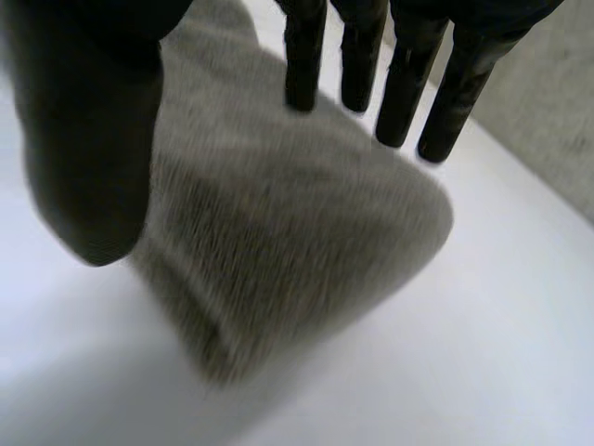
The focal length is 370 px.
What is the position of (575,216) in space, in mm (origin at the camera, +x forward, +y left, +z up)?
(548, -427, 5)

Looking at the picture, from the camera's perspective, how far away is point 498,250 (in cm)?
43.3

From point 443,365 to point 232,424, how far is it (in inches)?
7.59

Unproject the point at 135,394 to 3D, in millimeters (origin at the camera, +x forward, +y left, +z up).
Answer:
(250, 109, -120)

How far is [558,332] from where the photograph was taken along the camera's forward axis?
0.385m

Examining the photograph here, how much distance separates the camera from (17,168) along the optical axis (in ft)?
1.007

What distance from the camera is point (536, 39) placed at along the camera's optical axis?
56.2cm

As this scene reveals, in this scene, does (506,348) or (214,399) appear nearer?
(214,399)

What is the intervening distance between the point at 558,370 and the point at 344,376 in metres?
0.226

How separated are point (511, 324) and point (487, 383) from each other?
0.077 m

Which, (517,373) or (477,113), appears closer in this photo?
(517,373)

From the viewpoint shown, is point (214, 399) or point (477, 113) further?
point (477, 113)

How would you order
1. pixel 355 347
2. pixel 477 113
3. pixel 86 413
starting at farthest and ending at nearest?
1. pixel 477 113
2. pixel 355 347
3. pixel 86 413

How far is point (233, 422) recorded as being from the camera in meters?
0.259

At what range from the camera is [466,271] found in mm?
398

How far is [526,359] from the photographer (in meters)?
0.356

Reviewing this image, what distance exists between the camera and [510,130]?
0.611 metres

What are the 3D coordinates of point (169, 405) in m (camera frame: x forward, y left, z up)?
(0.253, 0.087, -0.129)

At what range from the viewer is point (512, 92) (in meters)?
0.598

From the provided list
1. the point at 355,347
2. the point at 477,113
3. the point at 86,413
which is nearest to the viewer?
the point at 86,413

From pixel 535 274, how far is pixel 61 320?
48.4cm

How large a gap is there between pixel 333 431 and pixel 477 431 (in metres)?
0.127

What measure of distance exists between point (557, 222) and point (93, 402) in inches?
23.35
